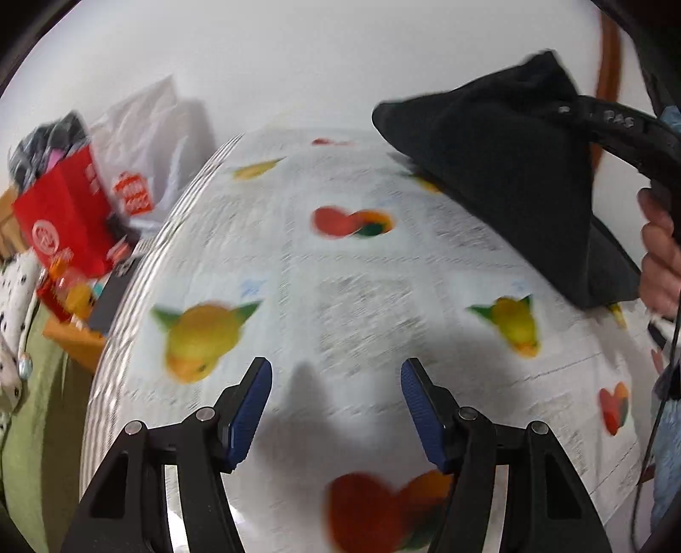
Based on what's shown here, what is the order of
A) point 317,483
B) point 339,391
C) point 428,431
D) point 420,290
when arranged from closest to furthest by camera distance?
point 428,431, point 317,483, point 339,391, point 420,290

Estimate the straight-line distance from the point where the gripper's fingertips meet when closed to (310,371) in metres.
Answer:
0.029

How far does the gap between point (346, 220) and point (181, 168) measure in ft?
1.306

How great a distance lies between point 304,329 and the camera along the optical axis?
0.557 feet

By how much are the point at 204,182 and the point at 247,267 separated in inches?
7.59

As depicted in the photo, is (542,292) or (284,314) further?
(542,292)

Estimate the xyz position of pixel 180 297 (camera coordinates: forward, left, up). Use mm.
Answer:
(178, 123, -1)

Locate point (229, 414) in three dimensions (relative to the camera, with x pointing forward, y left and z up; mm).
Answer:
(73, 35, -38)

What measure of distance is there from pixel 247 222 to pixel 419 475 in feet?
0.827

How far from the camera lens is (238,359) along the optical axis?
153 millimetres

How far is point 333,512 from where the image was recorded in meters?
0.100

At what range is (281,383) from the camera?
146 millimetres

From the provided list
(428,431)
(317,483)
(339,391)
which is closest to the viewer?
(428,431)

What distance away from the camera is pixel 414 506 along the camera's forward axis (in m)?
0.102

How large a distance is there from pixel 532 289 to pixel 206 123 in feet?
2.085

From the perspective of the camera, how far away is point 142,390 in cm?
12.7

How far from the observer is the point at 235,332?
0.165 metres

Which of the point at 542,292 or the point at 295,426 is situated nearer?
the point at 295,426

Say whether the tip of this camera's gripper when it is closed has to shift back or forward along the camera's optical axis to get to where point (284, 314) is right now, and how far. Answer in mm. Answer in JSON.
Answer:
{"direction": "forward", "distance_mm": 46}

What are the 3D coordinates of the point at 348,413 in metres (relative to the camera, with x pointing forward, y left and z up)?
(0.137, -0.006, -0.066)

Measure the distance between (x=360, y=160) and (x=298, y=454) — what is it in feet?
1.239

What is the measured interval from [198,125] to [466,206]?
545 mm

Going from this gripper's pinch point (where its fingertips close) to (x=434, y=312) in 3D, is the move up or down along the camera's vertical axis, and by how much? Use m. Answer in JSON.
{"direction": "up", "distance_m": 0.023}

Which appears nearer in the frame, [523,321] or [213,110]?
[523,321]

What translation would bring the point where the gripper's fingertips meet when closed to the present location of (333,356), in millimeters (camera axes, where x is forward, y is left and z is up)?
(29, 2, -3)

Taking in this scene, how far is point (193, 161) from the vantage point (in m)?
0.427

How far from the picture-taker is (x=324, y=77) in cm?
37.6
